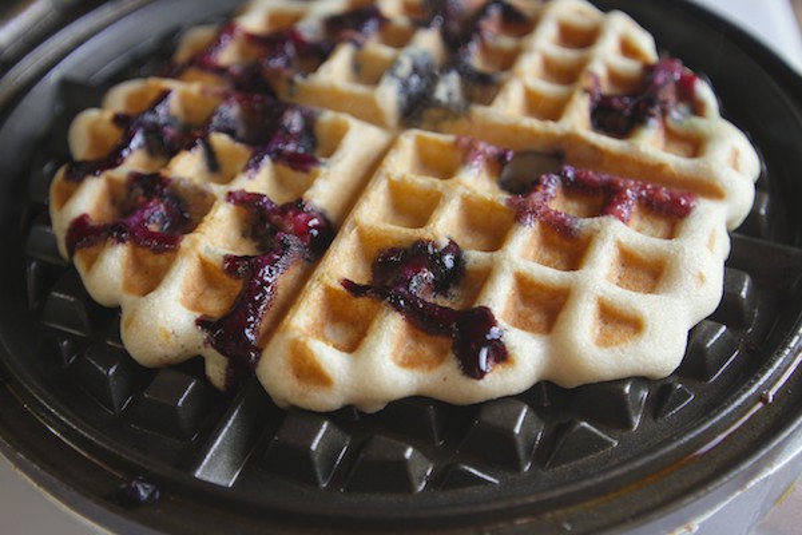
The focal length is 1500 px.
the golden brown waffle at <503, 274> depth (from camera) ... 30.0 cm
